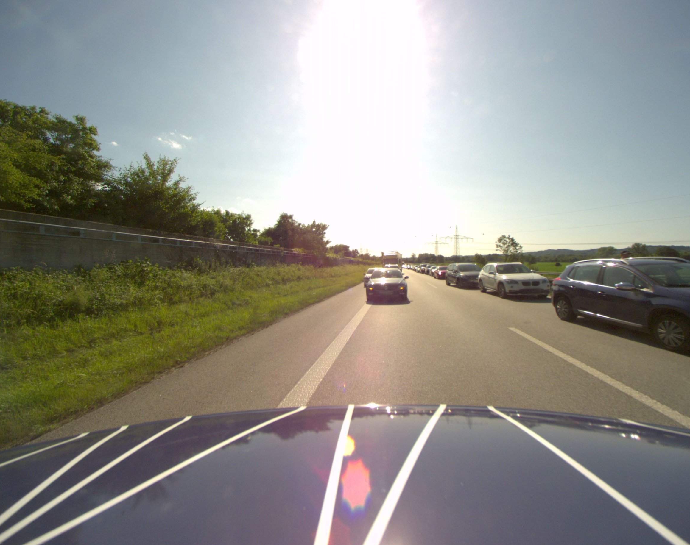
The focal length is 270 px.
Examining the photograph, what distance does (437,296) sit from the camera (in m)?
13.8

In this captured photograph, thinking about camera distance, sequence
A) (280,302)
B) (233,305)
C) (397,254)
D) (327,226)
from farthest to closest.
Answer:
(397,254), (327,226), (280,302), (233,305)

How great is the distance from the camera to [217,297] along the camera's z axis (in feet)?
36.4

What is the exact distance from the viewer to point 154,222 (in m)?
11.5

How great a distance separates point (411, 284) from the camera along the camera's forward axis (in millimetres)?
23003

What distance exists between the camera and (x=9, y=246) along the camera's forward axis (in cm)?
643

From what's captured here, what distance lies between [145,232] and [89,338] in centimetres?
650

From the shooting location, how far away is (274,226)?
94.0 feet

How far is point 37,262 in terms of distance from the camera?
690 cm

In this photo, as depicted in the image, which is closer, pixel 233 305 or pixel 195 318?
pixel 195 318

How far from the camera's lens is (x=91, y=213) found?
9881 mm

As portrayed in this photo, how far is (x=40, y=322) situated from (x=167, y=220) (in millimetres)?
7028

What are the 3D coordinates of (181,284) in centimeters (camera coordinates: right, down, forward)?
(-592, 43, 1002)

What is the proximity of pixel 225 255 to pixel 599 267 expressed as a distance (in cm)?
1459

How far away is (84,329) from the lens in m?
6.22

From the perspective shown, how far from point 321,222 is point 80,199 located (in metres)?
26.4

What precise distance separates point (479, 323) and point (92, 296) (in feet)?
33.3

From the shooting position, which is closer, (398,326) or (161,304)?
(398,326)

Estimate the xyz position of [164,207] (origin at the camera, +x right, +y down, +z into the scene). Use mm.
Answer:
(-7876, -2851, 12030)

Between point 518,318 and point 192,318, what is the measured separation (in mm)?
9949

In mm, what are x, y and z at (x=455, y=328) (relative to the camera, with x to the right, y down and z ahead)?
(2859, 1435, 6955)

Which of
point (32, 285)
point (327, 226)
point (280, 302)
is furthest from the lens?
point (327, 226)

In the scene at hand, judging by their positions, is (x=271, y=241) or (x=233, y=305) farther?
(x=271, y=241)
